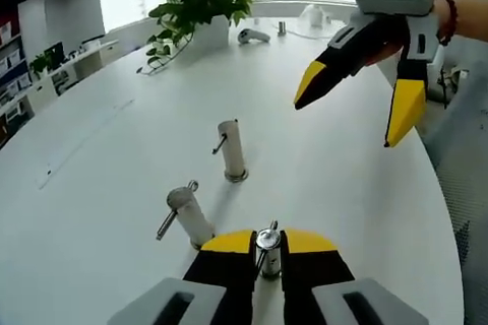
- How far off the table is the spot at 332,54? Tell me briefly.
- Relative to the table, the height of the spot at 332,54 is 122 mm.
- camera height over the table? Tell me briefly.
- The camera is 174 mm above the table.
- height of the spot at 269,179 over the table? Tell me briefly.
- The spot at 269,179 is 0 mm above the table.
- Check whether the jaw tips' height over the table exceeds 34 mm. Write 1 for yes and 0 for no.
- 1
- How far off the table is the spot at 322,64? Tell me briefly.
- The spot at 322,64 is 113 mm above the table.
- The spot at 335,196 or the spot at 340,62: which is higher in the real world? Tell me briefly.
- The one that's higher is the spot at 340,62.
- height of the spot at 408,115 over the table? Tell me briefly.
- Relative to the table, the height of the spot at 408,115 is 112 mm.
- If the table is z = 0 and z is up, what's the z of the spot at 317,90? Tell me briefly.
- Relative to the table, the height of the spot at 317,90 is 91 mm.
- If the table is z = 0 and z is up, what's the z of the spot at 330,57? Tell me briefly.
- Measured up from the table, the spot at 330,57 is at 119 mm.
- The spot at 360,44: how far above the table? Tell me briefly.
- Measured up from the table, the spot at 360,44 is at 133 mm.
